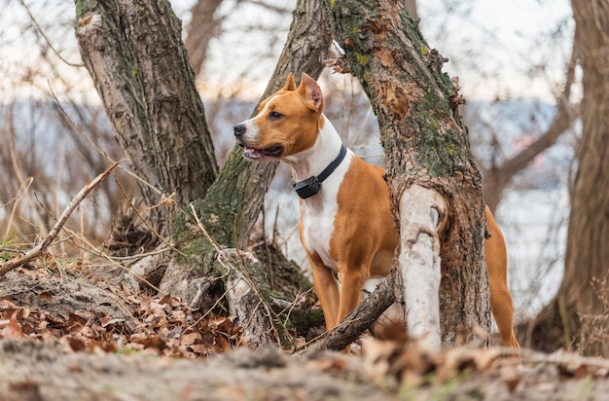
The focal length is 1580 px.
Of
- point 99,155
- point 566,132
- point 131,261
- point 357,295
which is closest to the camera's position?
point 357,295

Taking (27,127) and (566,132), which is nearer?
(27,127)

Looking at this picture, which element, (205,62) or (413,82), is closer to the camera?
(413,82)

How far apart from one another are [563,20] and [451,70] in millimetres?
1874

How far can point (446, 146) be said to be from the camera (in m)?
7.61

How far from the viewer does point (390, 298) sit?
8.33m

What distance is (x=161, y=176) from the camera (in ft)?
41.8

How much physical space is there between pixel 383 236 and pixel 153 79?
8.42 feet

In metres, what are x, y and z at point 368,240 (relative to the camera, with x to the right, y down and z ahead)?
(0.42, 0.27, 10.51)

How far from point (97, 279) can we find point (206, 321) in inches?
40.8

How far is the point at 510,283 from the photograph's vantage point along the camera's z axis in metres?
21.0

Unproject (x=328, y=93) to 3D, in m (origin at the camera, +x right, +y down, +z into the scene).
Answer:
(0.32, -1.44, 21.36)

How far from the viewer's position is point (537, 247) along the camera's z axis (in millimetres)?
23554

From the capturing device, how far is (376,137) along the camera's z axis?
2304 centimetres

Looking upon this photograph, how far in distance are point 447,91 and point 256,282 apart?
3.01 metres

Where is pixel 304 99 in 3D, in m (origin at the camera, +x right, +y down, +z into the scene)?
(0.00, -0.67, 10.56)

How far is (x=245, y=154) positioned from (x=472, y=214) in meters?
3.06

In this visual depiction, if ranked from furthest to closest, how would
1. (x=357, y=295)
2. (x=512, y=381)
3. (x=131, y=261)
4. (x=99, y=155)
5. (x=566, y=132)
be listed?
(x=566, y=132)
(x=99, y=155)
(x=131, y=261)
(x=357, y=295)
(x=512, y=381)

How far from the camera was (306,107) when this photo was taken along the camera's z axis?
1051 centimetres

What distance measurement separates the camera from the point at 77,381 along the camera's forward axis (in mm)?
4201

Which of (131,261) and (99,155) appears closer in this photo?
(131,261)

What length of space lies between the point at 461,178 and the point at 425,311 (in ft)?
5.24

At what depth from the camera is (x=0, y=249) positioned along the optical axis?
9643 mm
